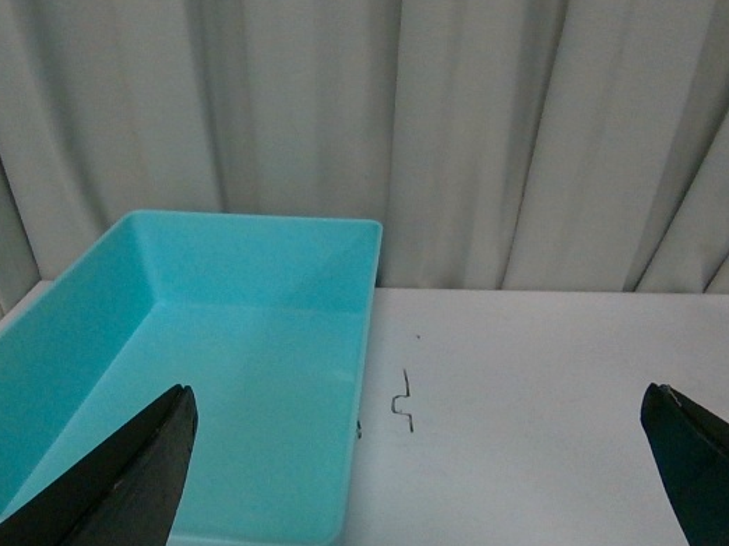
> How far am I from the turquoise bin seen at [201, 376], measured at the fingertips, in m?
0.40 meters
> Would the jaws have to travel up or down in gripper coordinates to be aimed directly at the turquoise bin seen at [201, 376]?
down
